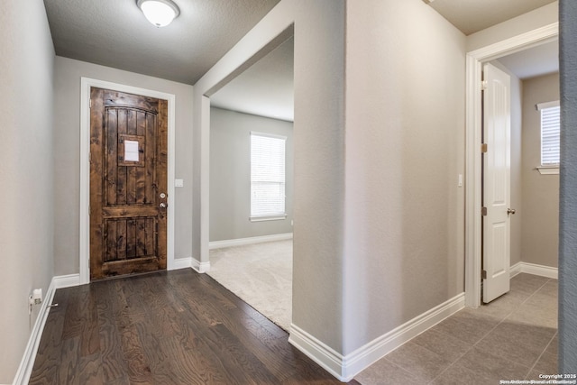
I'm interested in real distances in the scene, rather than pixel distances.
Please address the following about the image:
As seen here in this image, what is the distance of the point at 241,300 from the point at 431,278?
5.64 ft

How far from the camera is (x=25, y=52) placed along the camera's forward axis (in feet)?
5.61

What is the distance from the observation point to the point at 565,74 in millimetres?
842

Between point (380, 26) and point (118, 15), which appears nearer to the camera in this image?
point (380, 26)

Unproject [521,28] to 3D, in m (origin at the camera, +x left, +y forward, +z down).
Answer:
(-1.91, 2.32, -1.35)

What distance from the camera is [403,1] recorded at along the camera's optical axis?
201 centimetres

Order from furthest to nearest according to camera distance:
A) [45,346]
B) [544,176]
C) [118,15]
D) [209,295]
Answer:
1. [544,176]
2. [209,295]
3. [118,15]
4. [45,346]

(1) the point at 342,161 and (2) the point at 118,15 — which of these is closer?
(1) the point at 342,161

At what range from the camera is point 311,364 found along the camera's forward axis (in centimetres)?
176

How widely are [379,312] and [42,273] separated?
2.70 m

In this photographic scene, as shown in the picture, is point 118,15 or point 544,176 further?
point 544,176

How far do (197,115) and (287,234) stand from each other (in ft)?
10.7

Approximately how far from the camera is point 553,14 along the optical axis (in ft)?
7.06

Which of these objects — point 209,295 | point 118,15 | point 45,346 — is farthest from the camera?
point 209,295

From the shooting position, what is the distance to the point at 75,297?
9.24 ft

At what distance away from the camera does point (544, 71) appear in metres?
3.46

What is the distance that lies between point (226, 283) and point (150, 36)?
8.69 feet

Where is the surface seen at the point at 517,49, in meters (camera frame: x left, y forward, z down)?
(-1.92, 2.37, -1.21)

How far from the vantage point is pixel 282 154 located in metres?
5.96

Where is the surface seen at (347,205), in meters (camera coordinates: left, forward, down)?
(-0.34, 1.63, 0.07)

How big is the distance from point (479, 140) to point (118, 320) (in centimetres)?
353

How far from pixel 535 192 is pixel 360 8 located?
3598 mm

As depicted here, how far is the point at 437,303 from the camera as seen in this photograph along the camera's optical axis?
2.32 m
